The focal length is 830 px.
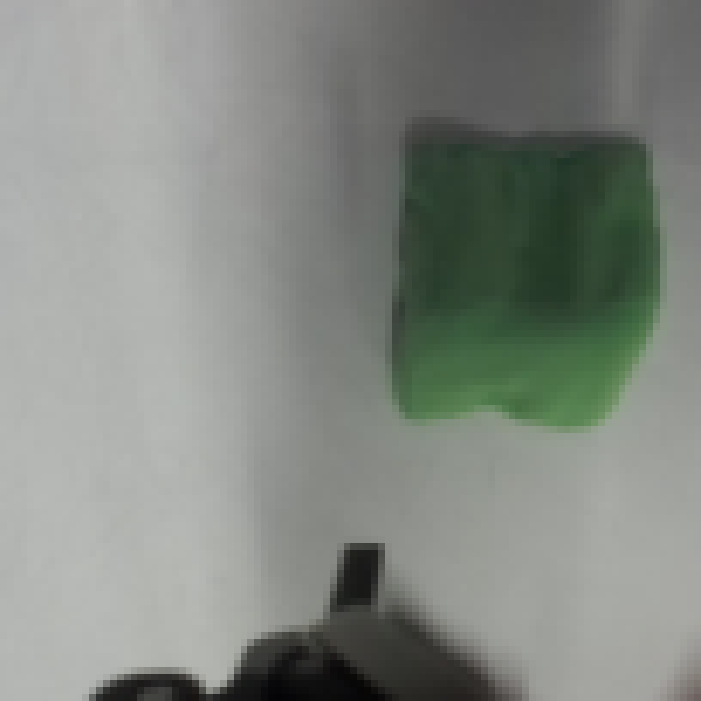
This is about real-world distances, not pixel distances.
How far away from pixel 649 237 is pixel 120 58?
0.588 feet

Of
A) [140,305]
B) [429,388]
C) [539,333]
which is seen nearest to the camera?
[539,333]

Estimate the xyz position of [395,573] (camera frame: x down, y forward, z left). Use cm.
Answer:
(8.8, 32.1, -1.8)

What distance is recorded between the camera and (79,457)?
322 millimetres

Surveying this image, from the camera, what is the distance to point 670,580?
313mm

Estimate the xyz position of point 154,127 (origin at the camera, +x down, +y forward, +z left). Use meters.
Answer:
(-0.073, 0.294, 0.063)

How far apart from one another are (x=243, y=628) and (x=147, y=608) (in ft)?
0.127

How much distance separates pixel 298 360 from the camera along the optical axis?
307 millimetres

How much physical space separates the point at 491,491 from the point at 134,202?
0.163 metres

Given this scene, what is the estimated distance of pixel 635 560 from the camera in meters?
0.312

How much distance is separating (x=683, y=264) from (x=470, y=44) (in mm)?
104

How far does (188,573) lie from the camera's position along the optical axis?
328 mm

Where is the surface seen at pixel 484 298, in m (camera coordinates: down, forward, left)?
(-0.015, 0.252, -0.041)

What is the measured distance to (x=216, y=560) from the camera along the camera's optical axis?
0.326 m

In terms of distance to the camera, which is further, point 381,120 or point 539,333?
point 381,120

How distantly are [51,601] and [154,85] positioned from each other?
0.651 ft

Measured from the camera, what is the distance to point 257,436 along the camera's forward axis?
1.031 feet

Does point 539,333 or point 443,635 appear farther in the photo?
point 443,635

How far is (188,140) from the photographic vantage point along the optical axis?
294 millimetres

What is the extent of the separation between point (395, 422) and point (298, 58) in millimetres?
127

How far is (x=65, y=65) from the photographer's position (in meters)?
0.292

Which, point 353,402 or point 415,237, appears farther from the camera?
point 353,402

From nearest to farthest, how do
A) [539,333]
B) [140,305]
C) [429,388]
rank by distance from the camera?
[539,333], [429,388], [140,305]
